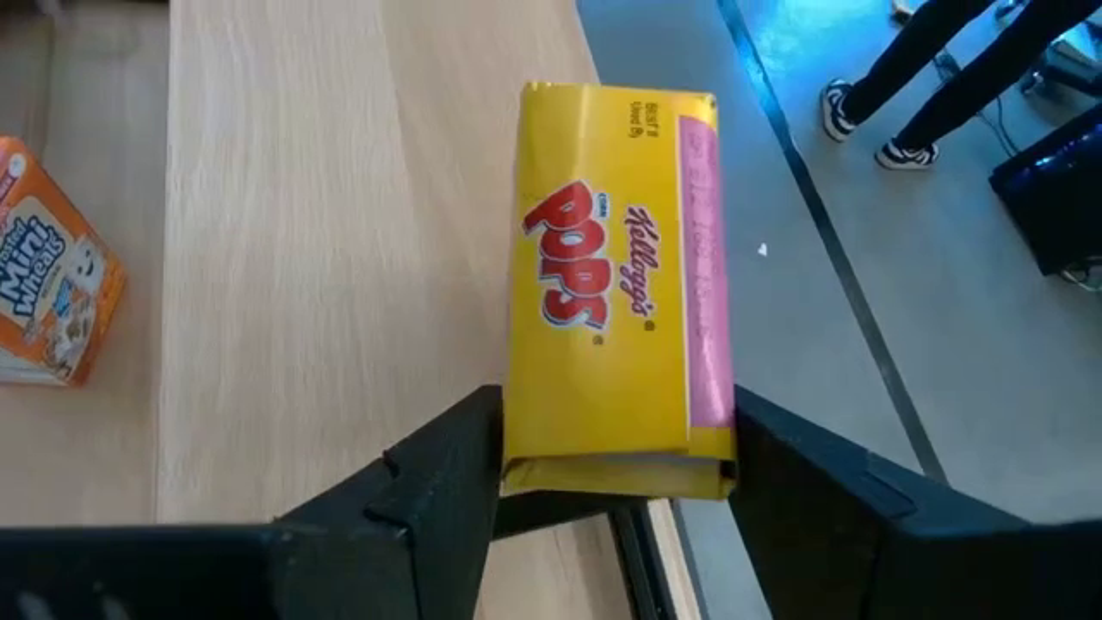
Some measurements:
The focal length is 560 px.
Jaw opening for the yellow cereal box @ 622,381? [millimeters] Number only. 37
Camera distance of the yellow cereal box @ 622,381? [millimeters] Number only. 89
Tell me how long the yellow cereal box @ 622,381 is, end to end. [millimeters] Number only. 71
